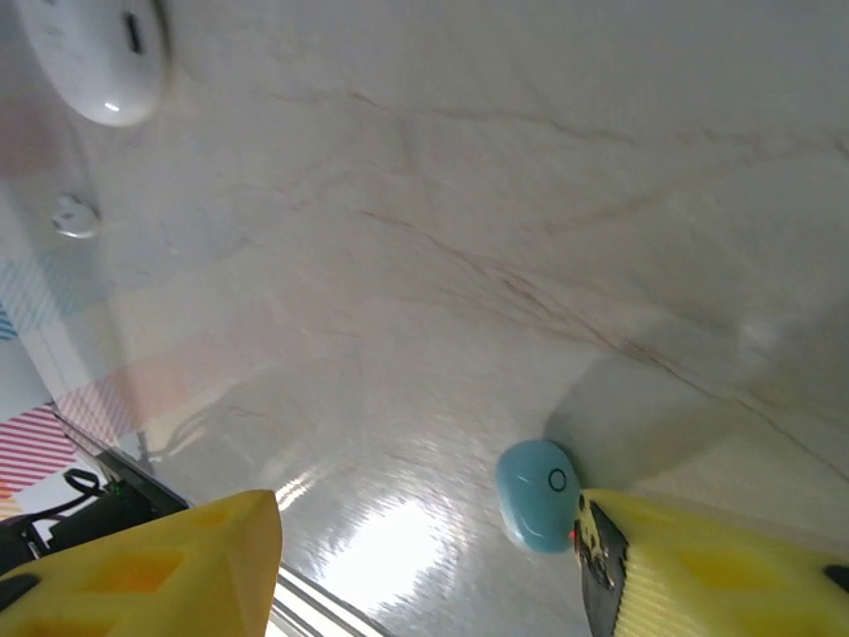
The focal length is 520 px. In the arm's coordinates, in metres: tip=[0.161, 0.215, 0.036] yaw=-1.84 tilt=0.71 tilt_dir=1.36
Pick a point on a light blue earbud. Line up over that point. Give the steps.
Light blue earbud: pixel (535, 474)
Going straight down, the gripper lands at: (501, 446)
Gap right in the picture ≈ 0.009 m
Gap up in the picture ≈ 0.000 m
Picture right, in the arm's axes = (cos(yaw), sin(yaw)) = (cos(-1.84), sin(-1.84)) = (-0.266, -0.964)
Picture up, in the arm's axes = (-sin(yaw), cos(yaw)) = (0.964, -0.266)
Move = gap right × picture right + gap up × picture up = 0.009 × (-0.266, -0.964) + 0.000 × (0.964, -0.266) = (-0.002, -0.009) m
New position = tip + move = (0.161, 0.215) + (-0.002, -0.009) = (0.159, 0.206) m
Length of the move = √((-0.002)² + (-0.009)²) = 0.009 m
Already lined up (within 0.02 m)? 0.009 < 0.02, so yes
